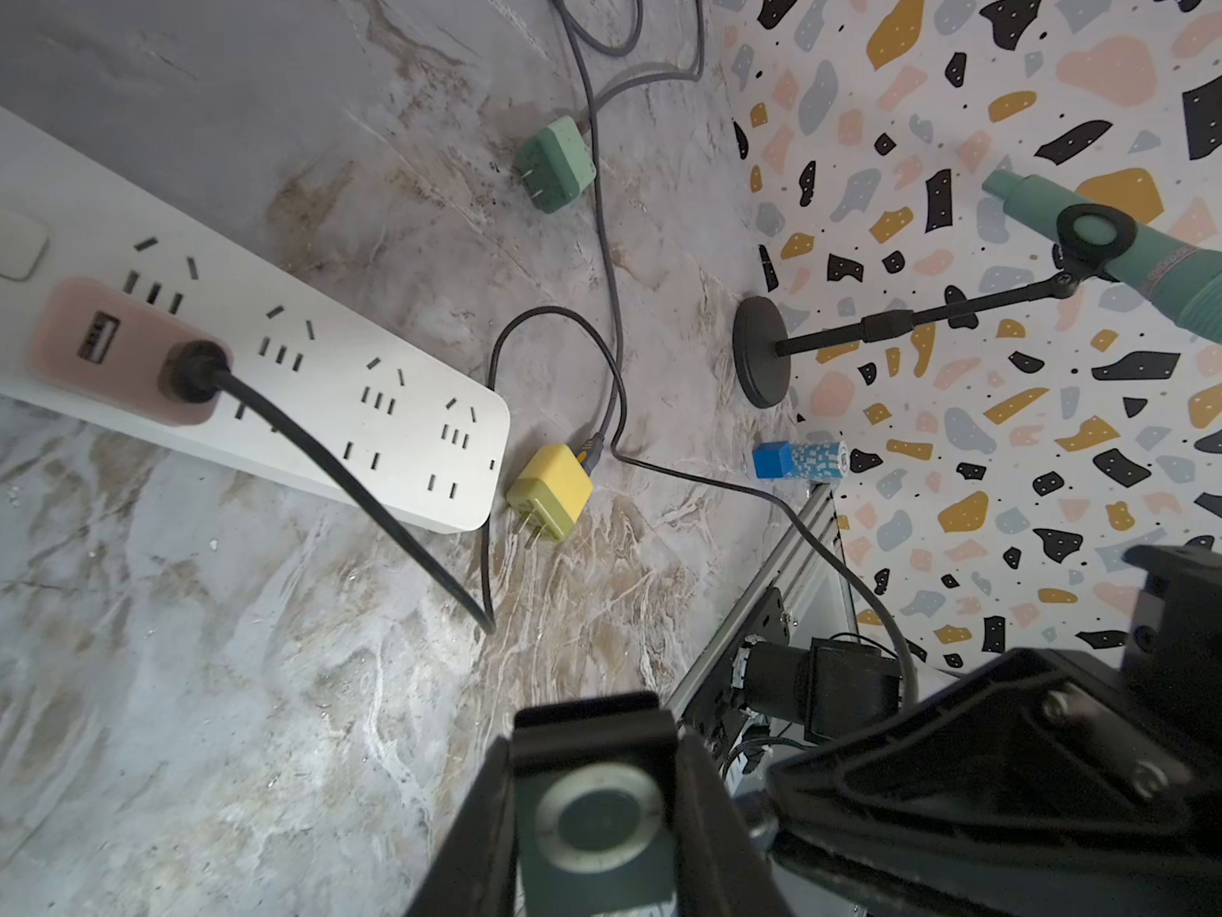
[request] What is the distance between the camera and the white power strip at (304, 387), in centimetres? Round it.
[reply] 22 centimetres
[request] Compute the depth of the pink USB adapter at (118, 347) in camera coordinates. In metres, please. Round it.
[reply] 0.14 metres
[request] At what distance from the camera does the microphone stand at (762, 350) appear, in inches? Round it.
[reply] 23 inches
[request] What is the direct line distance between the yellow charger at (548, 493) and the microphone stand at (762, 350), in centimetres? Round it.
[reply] 37 centimetres
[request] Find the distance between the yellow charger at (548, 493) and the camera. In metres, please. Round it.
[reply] 0.32 metres
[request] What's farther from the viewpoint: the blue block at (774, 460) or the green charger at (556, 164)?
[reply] the blue block
